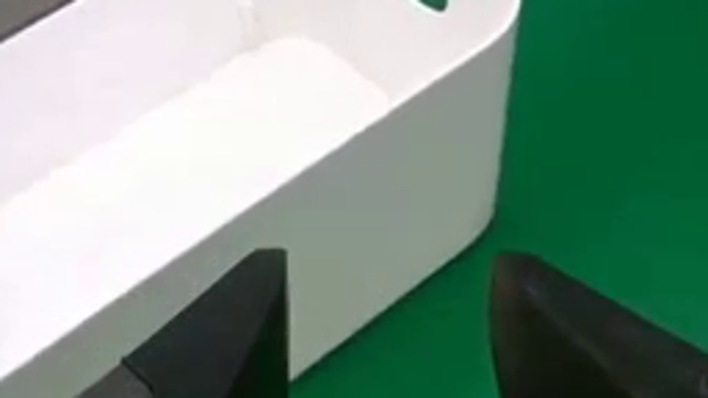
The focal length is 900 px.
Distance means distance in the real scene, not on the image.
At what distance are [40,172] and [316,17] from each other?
0.11 metres

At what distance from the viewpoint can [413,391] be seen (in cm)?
24.6

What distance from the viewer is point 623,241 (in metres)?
0.26

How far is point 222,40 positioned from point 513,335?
9.63 inches

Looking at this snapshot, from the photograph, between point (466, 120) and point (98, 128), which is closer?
point (466, 120)

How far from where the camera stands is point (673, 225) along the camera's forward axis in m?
0.26

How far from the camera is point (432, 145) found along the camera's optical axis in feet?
0.72

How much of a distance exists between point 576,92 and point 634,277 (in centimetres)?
7.4

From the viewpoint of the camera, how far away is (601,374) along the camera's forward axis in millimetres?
76

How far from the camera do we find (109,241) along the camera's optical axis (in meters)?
0.29

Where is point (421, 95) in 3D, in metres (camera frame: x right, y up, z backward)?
(0.015, 0.024, -0.202)

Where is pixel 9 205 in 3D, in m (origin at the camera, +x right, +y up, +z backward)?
(-0.119, -0.002, -0.303)

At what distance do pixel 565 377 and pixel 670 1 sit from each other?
270mm

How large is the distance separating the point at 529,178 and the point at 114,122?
0.473 ft

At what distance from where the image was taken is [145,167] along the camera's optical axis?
307mm

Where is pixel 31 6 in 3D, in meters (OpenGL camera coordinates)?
(-0.727, 0.433, -1.957)

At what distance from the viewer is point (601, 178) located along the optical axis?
279 millimetres

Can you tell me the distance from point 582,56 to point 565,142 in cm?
4.0

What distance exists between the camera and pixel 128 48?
302 millimetres
